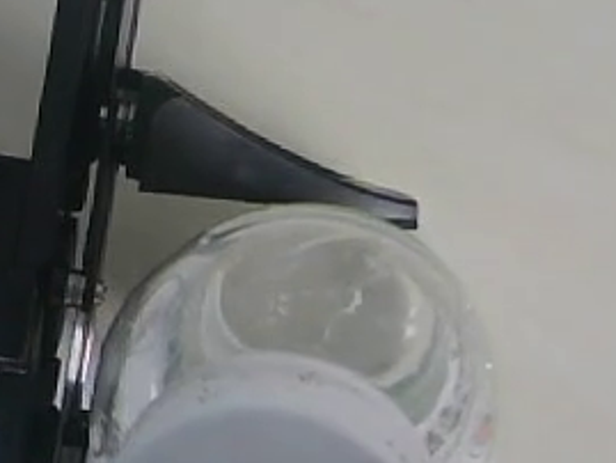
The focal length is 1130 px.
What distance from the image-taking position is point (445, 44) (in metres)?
0.346

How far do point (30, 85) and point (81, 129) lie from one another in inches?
4.49

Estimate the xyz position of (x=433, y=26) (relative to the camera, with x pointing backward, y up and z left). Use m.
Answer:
(-0.347, 0.062, -0.038)

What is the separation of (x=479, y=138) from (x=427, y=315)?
0.545 ft

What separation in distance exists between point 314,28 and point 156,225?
78mm

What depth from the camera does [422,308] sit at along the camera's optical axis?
0.606ft

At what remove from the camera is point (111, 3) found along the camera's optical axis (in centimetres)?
25.2

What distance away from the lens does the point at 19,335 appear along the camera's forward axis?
0.790 ft

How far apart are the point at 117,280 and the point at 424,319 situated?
176mm

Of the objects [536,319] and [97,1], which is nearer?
[97,1]

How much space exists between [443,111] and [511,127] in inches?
0.83

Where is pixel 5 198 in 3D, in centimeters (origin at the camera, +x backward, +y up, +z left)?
(-24.6, 0.7, 6.6)

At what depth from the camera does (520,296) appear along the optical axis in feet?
1.110

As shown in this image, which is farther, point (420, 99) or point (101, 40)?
point (420, 99)

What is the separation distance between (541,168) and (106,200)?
0.478 feet

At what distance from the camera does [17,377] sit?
242mm

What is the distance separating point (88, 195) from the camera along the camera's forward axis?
0.257 metres

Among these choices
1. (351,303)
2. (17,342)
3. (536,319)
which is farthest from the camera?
(536,319)

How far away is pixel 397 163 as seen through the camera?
1.129 feet

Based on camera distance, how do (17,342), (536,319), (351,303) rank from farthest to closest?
(536,319) → (17,342) → (351,303)

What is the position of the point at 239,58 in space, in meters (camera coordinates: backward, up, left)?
(-0.350, 0.053, 0.021)

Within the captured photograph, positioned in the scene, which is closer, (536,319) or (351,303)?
(351,303)

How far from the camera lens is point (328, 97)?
34.7cm
